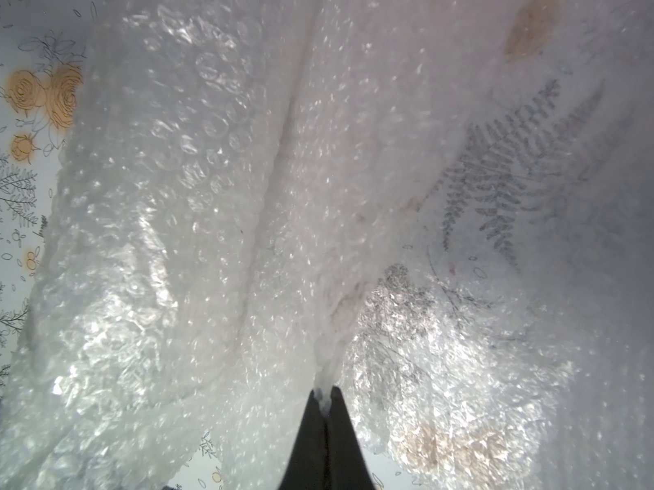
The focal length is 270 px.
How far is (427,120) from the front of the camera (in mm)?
161

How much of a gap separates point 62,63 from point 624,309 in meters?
0.390

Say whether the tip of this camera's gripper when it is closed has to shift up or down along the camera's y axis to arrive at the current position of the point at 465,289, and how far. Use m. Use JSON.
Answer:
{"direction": "up", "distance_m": 0.027}

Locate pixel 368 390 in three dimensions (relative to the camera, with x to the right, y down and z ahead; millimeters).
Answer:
(27, 89, 179)

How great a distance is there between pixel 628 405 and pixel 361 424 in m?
0.152

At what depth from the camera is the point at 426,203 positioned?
6.49 inches

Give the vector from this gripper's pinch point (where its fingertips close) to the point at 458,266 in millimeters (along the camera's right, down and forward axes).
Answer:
(79, -39, 70)

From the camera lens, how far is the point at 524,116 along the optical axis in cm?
15.3

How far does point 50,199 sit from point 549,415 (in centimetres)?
37.0

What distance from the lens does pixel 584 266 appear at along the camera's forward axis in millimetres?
154

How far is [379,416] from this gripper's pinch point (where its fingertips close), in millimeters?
106

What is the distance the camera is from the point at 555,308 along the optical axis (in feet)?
0.517

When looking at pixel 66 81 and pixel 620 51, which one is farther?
pixel 66 81

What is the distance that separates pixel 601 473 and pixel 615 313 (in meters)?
0.090

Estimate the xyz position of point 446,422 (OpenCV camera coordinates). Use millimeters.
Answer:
(75, 104, 173)

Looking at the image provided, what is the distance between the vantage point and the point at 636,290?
0.151 metres

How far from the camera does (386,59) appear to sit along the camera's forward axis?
16.2 centimetres

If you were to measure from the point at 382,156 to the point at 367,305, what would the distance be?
0.284 ft

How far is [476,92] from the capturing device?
15.6cm

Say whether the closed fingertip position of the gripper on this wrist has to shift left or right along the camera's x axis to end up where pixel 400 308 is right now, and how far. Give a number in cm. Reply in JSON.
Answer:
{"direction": "right", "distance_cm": 4.7}

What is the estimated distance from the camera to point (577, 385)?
15.9 centimetres

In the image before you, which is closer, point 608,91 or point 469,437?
point 608,91

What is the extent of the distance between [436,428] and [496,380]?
46mm

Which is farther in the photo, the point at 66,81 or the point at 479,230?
the point at 66,81

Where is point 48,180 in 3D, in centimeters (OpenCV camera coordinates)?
(-21.4, -4.6, 20.7)
